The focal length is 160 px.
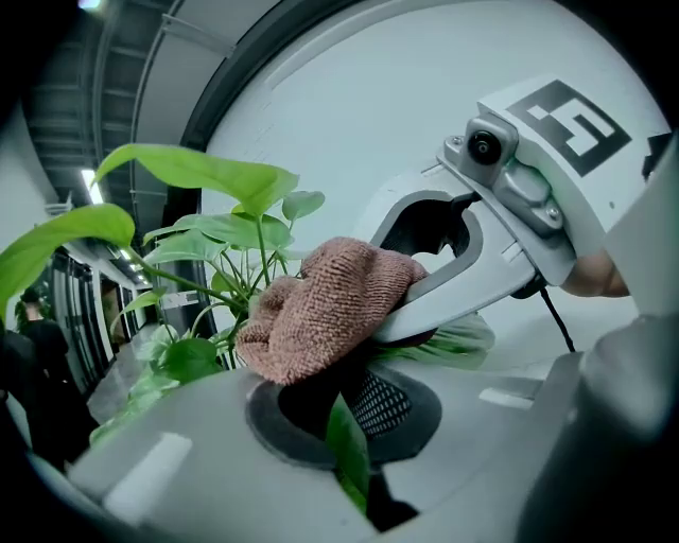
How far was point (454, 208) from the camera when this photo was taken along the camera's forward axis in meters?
0.095

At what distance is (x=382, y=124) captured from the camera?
400 mm

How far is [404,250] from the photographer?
117 millimetres

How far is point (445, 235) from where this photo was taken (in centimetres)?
11.4

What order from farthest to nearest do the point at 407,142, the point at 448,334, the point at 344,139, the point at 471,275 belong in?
1. the point at 344,139
2. the point at 407,142
3. the point at 448,334
4. the point at 471,275

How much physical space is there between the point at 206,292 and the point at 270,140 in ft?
3.036

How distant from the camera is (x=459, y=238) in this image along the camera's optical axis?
103mm

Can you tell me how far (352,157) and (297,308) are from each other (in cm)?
55.9

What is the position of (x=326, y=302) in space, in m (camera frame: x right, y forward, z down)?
(-0.005, 0.061, 0.013)

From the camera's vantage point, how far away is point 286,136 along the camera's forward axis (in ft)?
2.025

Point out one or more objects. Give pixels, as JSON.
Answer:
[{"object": "leaf", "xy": [348, 452]}]

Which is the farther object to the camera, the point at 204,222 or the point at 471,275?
the point at 204,222

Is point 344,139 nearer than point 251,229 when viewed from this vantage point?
No

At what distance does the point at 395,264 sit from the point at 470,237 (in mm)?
53

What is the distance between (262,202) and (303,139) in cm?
67.4

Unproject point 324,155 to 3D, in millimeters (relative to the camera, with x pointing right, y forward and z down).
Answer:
(-56, 521, -421)

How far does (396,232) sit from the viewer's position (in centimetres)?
10.7

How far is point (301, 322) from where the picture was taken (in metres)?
0.061
